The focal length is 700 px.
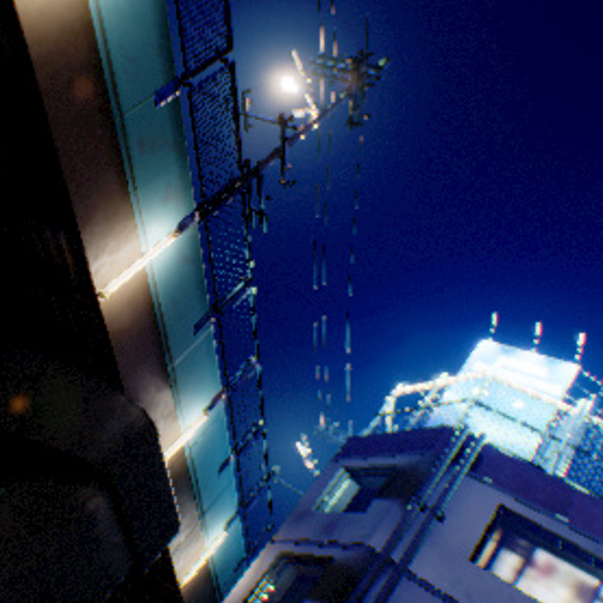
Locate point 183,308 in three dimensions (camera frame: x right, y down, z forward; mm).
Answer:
(-2346, 103, 13279)

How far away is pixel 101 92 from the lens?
30.7 ft

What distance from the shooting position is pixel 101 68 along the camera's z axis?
9193 millimetres

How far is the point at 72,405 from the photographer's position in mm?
12382

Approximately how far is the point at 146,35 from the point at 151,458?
24.4ft

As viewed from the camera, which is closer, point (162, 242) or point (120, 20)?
point (120, 20)

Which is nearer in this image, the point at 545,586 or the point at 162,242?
the point at 162,242

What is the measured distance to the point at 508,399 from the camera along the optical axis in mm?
20983

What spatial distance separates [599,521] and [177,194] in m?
11.7

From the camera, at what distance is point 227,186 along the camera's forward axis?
1305 centimetres

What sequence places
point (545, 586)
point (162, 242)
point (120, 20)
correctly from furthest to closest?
1. point (545, 586)
2. point (162, 242)
3. point (120, 20)

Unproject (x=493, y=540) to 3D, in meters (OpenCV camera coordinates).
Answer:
(4.02, 5.28, 17.09)

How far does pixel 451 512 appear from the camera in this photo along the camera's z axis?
16845 millimetres

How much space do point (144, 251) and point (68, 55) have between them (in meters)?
3.84

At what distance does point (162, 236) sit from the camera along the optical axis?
11809mm

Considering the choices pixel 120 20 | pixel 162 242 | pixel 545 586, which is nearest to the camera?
pixel 120 20

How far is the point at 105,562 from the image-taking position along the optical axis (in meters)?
12.9

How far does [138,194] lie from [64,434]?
14.8 ft

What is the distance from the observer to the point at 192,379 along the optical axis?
14624 millimetres

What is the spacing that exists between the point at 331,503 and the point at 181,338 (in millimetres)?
8155

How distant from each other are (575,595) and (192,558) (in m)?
8.61

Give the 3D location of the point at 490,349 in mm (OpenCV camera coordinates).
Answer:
(5357, 1347, 22584)
